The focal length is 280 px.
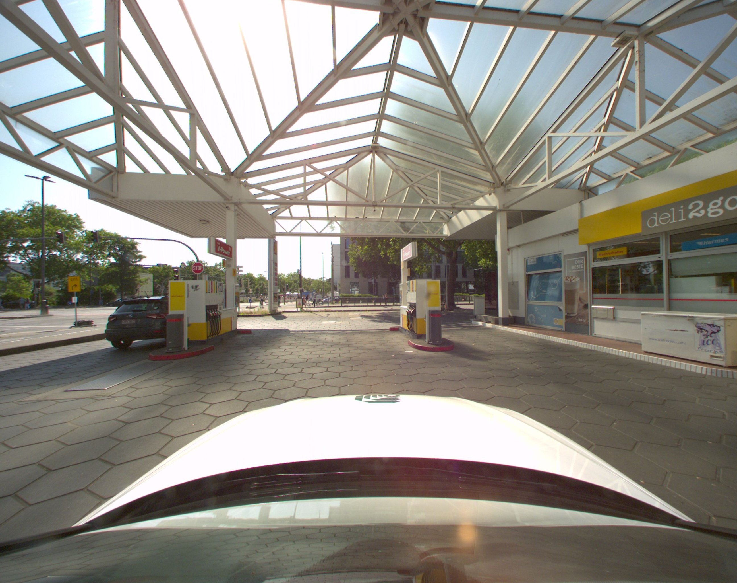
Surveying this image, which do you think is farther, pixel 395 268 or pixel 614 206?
pixel 395 268

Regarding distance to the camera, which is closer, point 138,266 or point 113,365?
point 113,365

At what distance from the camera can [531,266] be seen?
11.2 metres

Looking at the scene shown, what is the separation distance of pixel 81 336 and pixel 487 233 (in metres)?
20.2

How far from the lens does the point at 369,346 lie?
7.97 meters

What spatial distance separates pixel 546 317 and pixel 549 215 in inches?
146

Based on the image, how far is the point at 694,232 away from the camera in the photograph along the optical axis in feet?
23.3

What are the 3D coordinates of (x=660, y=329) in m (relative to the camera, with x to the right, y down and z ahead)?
(6.18, 0.84, 5.95)

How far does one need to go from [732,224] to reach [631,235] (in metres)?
1.69

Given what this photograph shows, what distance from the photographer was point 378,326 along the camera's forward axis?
13175 mm

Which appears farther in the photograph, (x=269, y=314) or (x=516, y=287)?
(x=269, y=314)

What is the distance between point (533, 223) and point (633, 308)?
15.4 ft

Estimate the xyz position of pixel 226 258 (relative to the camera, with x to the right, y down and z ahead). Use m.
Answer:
(-5.52, -1.17, 10.33)

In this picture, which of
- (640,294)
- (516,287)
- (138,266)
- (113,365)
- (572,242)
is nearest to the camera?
(113,365)

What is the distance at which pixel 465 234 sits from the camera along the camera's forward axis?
16.4 meters

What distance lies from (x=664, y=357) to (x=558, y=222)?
547 centimetres

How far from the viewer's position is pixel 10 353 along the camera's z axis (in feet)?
25.9

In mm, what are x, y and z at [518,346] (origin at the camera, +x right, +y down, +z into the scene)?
(3972, 1538, 7542)

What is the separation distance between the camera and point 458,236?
17.0 metres

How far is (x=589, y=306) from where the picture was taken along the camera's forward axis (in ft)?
28.3

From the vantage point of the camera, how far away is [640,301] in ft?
23.5

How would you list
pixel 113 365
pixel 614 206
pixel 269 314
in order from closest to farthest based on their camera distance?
1. pixel 113 365
2. pixel 614 206
3. pixel 269 314

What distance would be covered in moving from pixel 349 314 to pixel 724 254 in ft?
59.8
